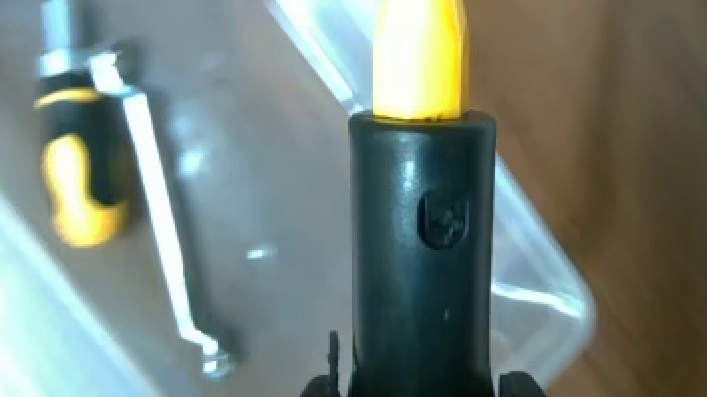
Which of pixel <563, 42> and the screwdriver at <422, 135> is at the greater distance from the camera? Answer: pixel <563, 42>
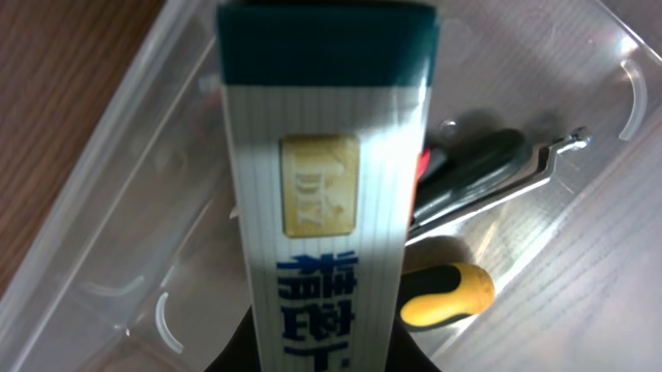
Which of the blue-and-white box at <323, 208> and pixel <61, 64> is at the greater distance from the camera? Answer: pixel <61, 64>
